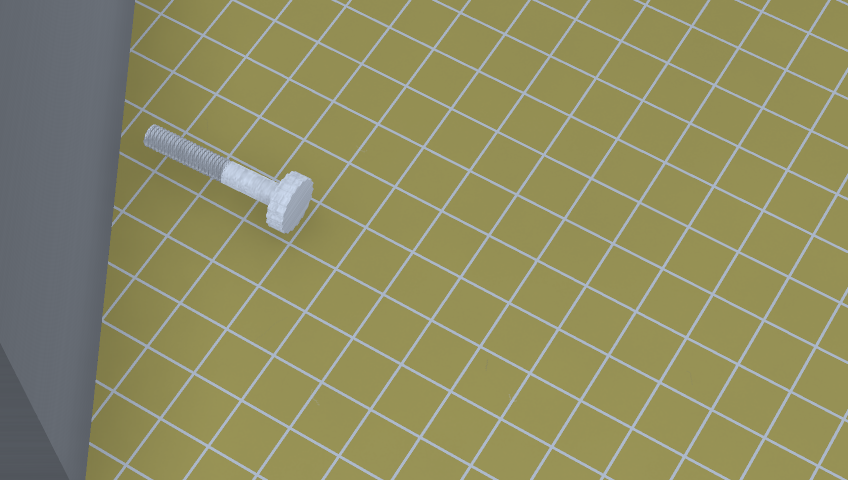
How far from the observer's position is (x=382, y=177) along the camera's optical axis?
585mm

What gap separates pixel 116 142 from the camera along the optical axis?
1.924ft

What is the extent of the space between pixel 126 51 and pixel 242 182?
2.80 inches

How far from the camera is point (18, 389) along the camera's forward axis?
1.509 feet

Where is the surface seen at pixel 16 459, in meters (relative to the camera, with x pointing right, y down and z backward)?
(-0.113, 0.061, -0.500)

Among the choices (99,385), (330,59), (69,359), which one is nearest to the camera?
(69,359)

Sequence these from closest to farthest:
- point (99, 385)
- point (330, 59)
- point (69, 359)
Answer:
point (69, 359), point (99, 385), point (330, 59)

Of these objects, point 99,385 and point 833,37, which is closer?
point 99,385

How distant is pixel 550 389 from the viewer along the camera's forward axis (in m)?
0.55

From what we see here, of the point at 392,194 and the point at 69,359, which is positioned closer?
the point at 69,359

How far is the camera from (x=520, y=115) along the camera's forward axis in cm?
59.5

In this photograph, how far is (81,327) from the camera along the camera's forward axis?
53.1cm

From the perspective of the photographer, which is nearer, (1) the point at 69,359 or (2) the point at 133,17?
(1) the point at 69,359

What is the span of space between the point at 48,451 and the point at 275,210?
110 mm

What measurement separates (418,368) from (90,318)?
10.0cm

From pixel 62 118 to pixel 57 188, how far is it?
2.1cm

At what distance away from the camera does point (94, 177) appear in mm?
551

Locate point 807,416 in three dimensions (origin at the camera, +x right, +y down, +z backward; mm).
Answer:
(115, 53, -541)

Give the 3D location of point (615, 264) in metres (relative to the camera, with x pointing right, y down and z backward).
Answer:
(0.060, 0.008, -0.567)

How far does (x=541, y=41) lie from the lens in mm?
610

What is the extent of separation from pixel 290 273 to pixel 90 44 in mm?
94

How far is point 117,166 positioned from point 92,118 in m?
0.04

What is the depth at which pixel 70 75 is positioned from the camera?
517 millimetres
